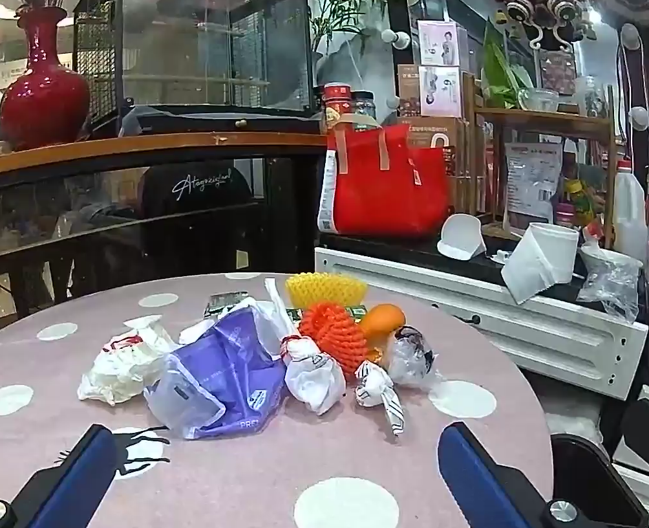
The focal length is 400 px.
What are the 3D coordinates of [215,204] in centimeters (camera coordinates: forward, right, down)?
(147.2, -41.0, -23.5)

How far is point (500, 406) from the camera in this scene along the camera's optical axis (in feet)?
1.147

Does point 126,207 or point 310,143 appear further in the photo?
point 126,207

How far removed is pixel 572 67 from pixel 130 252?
154.3 centimetres

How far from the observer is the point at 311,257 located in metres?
1.560

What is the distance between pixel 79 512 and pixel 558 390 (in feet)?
2.993

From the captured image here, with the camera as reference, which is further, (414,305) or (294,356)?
(414,305)

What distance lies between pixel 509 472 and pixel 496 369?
1.237ft

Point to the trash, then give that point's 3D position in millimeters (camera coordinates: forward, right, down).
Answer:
(258, 365), at (370, -63, 97)

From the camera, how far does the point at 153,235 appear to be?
4.505 feet

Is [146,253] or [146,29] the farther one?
[146,253]

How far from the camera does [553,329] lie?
64.6 cm

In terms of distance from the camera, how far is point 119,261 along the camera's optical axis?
1333mm

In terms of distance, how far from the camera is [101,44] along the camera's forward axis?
0.720 metres

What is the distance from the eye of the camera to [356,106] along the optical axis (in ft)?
3.687

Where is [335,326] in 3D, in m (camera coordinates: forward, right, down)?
(0.370, 0.010, 0.058)

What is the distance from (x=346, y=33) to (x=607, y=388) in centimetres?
134.2

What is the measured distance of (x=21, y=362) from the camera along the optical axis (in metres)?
0.405
